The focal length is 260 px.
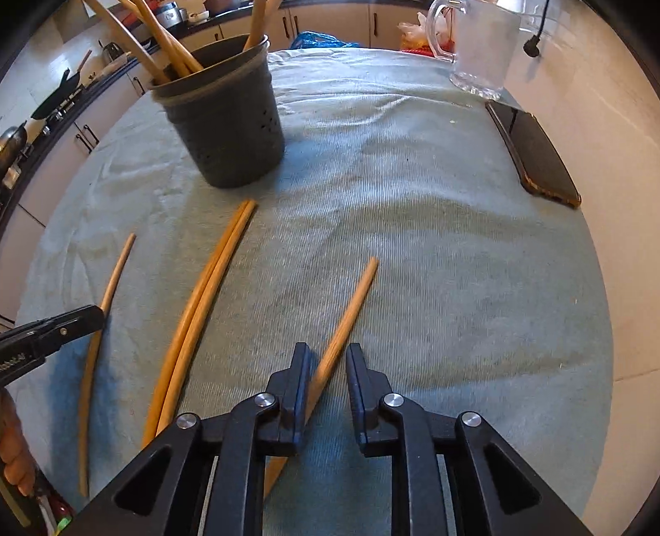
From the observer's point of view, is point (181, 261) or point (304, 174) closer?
point (181, 261)

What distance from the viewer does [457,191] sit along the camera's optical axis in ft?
0.555

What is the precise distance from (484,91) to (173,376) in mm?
448

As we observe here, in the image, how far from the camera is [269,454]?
2.49 inches

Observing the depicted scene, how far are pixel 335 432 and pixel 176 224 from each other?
0.181 m

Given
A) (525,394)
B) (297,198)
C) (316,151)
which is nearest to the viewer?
(525,394)

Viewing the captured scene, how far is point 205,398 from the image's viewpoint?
0.388 feet

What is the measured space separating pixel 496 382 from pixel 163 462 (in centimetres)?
15.9

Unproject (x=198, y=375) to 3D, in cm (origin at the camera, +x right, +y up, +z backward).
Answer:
(-7.6, -6.1, -12.4)

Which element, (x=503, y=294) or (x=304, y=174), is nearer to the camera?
(x=503, y=294)

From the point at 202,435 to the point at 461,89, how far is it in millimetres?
413

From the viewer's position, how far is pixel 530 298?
13.1cm

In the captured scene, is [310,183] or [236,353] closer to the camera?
[236,353]

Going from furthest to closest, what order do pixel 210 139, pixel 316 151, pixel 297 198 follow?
pixel 316 151
pixel 297 198
pixel 210 139

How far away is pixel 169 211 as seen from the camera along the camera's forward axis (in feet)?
0.586

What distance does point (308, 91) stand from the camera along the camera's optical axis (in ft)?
0.803

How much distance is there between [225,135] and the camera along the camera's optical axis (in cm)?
13.8

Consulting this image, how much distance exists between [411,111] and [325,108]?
0.087 meters

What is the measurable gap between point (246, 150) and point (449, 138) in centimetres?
17.6

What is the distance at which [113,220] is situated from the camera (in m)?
0.185

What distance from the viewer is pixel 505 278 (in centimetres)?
13.8

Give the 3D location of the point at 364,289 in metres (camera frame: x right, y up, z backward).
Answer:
(0.019, -0.012, -0.140)

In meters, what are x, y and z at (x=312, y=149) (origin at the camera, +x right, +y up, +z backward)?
(-0.014, 0.098, -0.195)
